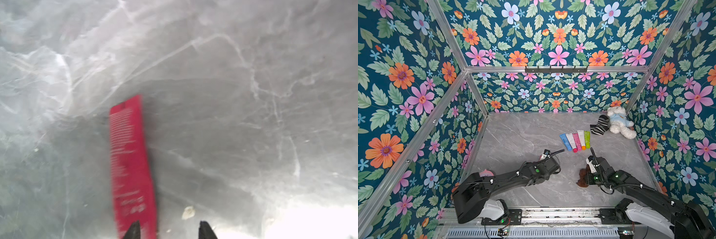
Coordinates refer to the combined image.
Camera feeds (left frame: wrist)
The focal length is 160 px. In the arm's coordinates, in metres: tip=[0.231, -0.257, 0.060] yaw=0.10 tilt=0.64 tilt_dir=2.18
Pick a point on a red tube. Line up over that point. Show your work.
Red tube: at (131, 167)
Going straight down, the gripper lands at: (193, 203)
Error right in the image ≈ -0.049 m
Error up in the image ≈ 0.029 m
Image right, in the arm's axes = (cos(yaw), sin(yaw)) = (cos(0.10), sin(0.10)) = (0.995, 0.100)
Image up, in the arm's axes = (-sin(yaw), cos(yaw)) = (-0.100, 0.995)
Move = error right * image right + error up * image up = -0.049 * (0.995, 0.100) + 0.029 * (-0.100, 0.995) = (-0.052, 0.024) m
New position = tip + move = (0.231, -0.257) + (-0.052, 0.024) = (0.179, -0.233) m
Distance to move = sqrt((-0.052)^2 + 0.024^2) = 0.057 m
Lined up before moving (within 0.02 m)? 0.057 >= 0.02, so no
